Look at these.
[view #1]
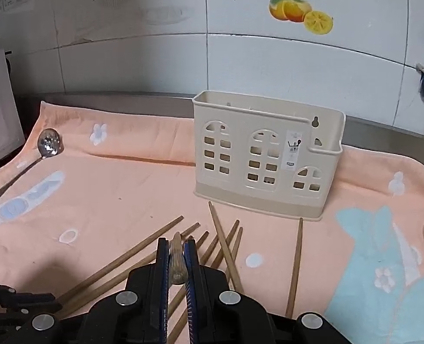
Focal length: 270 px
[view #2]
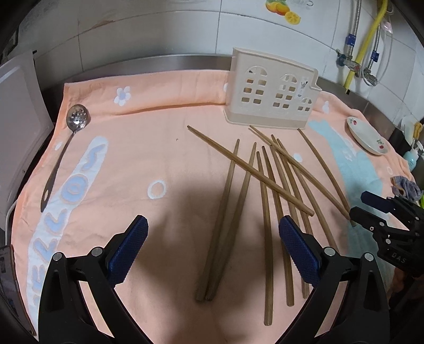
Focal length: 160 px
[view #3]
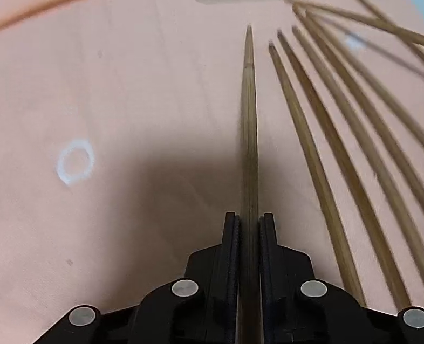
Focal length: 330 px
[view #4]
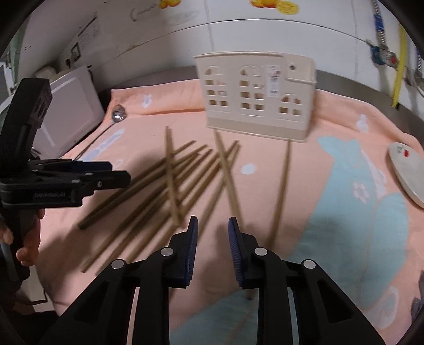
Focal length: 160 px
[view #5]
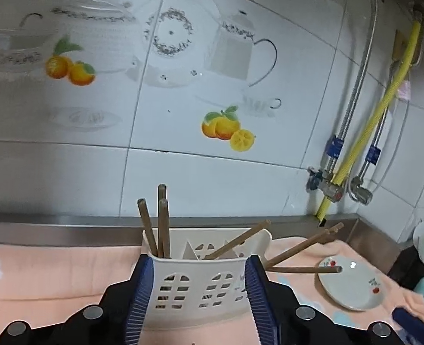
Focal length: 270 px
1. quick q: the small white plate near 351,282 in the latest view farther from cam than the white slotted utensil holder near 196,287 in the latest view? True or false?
true
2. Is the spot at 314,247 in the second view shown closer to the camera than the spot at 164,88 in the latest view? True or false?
true
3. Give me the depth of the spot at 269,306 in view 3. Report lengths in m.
approx. 0.079 m
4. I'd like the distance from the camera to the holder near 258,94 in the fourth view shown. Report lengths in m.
approx. 0.217 m
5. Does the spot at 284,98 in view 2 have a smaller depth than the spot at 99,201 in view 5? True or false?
true
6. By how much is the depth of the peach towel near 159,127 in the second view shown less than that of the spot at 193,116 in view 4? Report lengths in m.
0.079 m
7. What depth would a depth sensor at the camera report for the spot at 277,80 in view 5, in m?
approx. 0.408 m
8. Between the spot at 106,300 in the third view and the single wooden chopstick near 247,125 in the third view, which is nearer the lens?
the spot at 106,300 in the third view
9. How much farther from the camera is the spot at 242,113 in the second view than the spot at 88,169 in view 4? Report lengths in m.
0.133 m
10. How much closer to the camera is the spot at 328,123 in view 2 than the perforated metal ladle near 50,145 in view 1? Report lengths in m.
0.106 m
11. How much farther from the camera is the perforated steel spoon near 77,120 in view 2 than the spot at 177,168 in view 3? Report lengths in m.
0.076 m
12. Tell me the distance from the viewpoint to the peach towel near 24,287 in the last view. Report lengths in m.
approx. 0.287 m
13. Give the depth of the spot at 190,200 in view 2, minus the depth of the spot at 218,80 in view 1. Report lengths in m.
-0.243 m
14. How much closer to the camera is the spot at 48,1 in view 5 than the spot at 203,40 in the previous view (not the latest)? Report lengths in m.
0.053 m
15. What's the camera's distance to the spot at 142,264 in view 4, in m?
approx. 0.067 m
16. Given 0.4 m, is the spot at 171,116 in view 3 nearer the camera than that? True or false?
true
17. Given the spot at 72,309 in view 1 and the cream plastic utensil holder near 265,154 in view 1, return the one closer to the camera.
the spot at 72,309 in view 1
